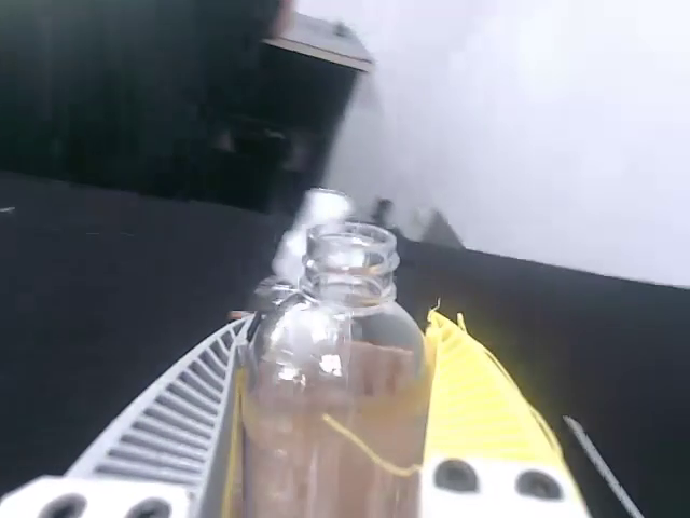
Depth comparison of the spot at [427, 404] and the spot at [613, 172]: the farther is the spot at [613, 172].
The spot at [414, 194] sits 1558 millimetres from the camera.
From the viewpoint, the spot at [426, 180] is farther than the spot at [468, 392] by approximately 1405 millimetres.
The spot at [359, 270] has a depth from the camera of 106 millimetres.
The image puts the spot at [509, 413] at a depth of 93 millimetres.
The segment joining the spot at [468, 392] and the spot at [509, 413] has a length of 10 millimetres.
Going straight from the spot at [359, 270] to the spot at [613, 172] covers 989 millimetres.
